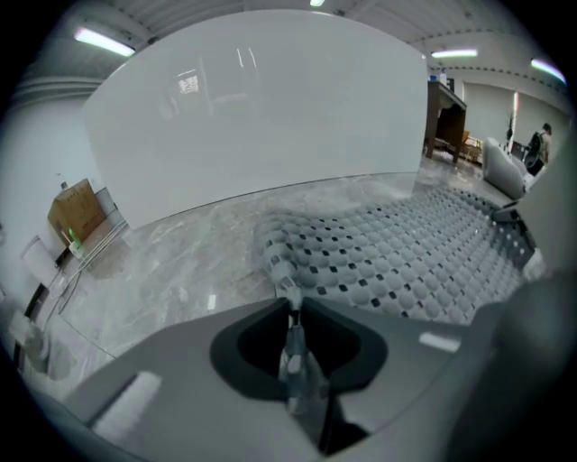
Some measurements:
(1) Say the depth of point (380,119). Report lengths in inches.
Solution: 13.1 inches
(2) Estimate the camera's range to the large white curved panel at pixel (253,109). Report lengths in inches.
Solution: 10.7 inches
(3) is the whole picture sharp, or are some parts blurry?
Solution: some parts are blurry, especially up close
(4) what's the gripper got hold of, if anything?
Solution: it looks to be pinching the edge of a grey fabric with a dotted, quilted-looking pattern.
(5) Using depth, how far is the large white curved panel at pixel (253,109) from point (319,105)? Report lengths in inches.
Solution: 6.9 inches
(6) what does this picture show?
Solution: a fisheye view from a gripper holding a grey patterned fabric above a shiny marble-look floor, with a big white panel behind it and a person off to the right.
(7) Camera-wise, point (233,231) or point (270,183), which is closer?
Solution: Point (233,231)
